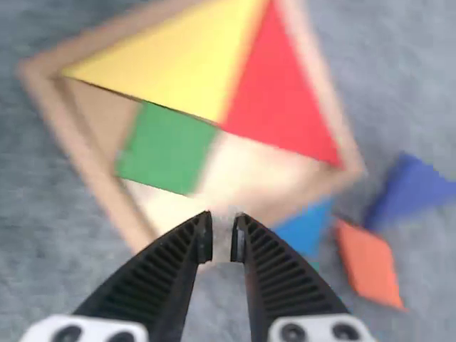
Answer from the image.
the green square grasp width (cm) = 3.5
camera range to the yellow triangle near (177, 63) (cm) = 14.2
